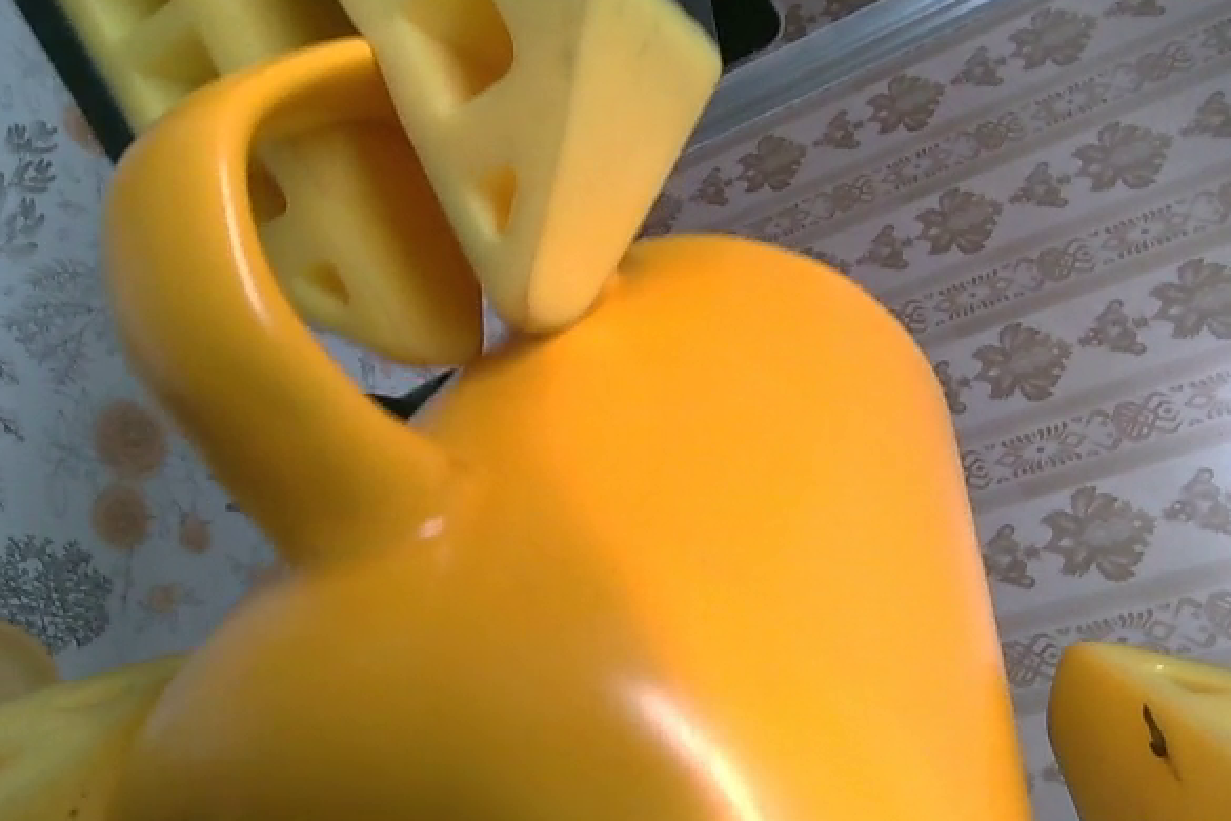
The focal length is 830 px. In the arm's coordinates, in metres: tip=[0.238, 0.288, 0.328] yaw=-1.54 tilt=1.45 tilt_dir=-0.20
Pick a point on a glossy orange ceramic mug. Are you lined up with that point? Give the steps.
Glossy orange ceramic mug: at (638, 613)
Where the gripper would land, going straight down: (643, 689)
Offset right in the picture ≈ -0.039 m
Offset up in the picture ≈ -0.019 m, ignoring height (the point only appears above the landing spot because of the viewpoint)
Picture right, in the arm's axes = (cos(yaw), sin(yaw)) = (cos(-1.54), sin(-1.54)) = (0.031, -1.000)
Picture up, in the arm's axes = (-sin(yaw), cos(yaw)) = (1.000, 0.031)
Move = offset right × picture right + offset up × picture up = -0.039 × (0.031, -1.000) + (-0.019) × (1.000, 0.031) = (-0.020, 0.038) m
Goal = tip + move = (0.238, 0.288) + (-0.020, 0.038) = (0.218, 0.326) m
Length of the move = √((-0.020)² + 0.038²) = 0.043 m
Lined up (within 0.02 m)? 0.043 ≥ 0.02, so no
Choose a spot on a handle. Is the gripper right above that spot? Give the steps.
Handle: at (329, 472)
Where the gripper would land, going straight down: (643, 689)
Offset right in the picture ≈ -0.049 m
Offset up in the picture ≈ -0.007 m, ignoring height (the point only appears above the landing spot because of the viewpoint)
Picture right, in the arm's axes = (cos(yaw), sin(yaw)) = (cos(-1.54), sin(-1.54)) = (0.031, -1.000)
Picture up, in the arm's axes = (-sin(yaw), cos(yaw)) = (1.000, 0.031)
Move = offset right × picture right + offset up × picture up = -0.049 × (0.031, -1.000) + (-0.007) × (1.000, 0.031) = (-0.009, 0.049) m
Goal = tip + move = (0.238, 0.288) + (-0.009, 0.049) = (0.229, 0.337) m
Length of the move = √((-0.009)² + 0.049²) = 0.050 m
Lined up (within 0.02 m)? 0.050 ≥ 0.02, so no
